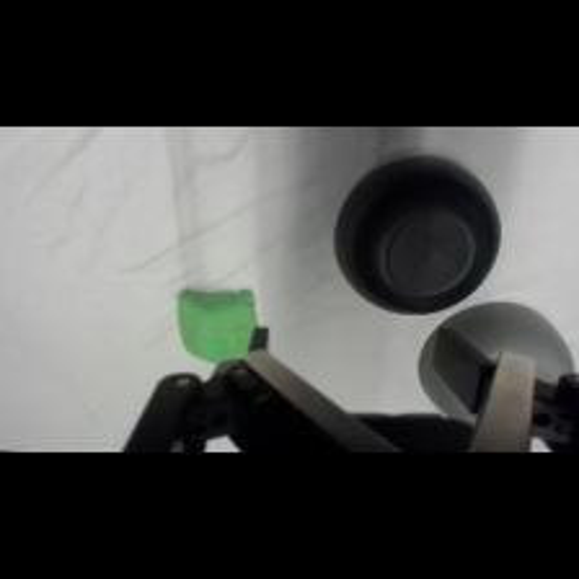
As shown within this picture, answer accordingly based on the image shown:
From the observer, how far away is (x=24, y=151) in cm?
35.3

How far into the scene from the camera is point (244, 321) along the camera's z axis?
388mm

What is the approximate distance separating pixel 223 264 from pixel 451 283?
0.833ft

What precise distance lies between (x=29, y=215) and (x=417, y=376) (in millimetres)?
530

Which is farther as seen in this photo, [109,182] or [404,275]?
[109,182]

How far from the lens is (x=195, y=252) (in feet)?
1.250

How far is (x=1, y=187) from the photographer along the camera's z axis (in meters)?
0.368

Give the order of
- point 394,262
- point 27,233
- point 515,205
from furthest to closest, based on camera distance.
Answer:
point 27,233 → point 515,205 → point 394,262

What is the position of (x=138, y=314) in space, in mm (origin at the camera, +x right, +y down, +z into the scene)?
(-202, 27, 415)

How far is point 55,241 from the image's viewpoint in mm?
387

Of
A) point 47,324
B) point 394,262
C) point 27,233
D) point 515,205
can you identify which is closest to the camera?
point 394,262

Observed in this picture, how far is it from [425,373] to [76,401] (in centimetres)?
50.9

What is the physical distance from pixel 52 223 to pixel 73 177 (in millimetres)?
66

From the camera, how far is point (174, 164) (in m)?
0.348

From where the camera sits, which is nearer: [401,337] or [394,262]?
[394,262]

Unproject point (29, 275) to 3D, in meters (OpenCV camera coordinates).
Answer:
(-0.338, -0.024, 0.405)

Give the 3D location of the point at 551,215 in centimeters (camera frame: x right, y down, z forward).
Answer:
(28.6, -8.5, 34.2)

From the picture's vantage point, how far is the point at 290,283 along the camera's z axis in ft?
1.271

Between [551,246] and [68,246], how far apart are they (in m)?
0.572

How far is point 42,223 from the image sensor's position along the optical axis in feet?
1.248

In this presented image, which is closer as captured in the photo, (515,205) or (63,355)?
(515,205)

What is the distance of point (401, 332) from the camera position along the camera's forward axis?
0.401 metres

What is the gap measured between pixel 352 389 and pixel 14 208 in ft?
1.591
